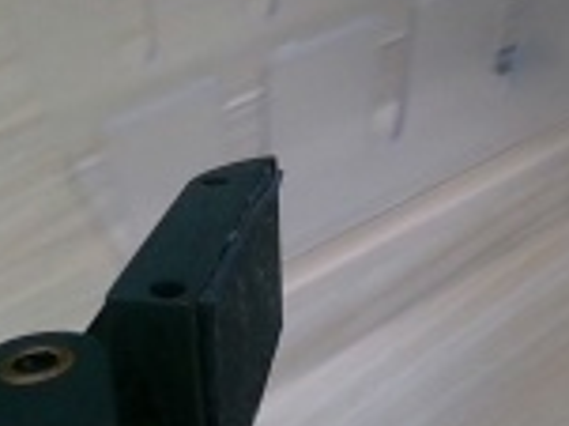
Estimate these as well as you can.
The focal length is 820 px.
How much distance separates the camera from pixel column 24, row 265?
roughly 230 millimetres

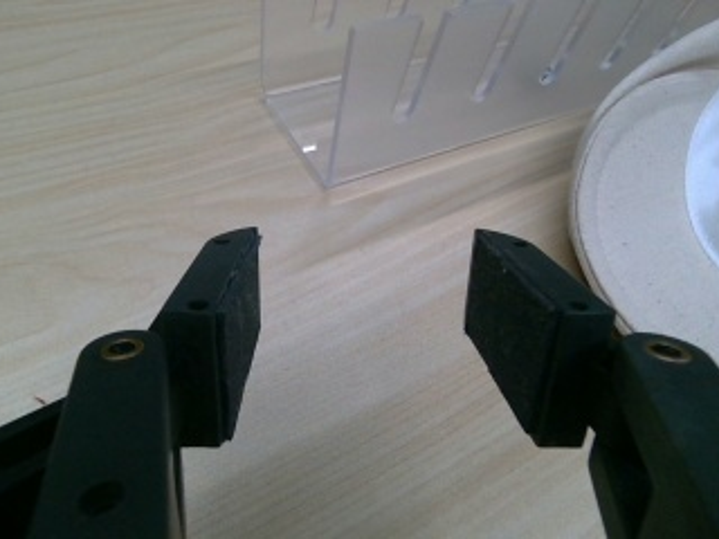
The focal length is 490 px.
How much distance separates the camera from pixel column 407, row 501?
roughly 135 millimetres

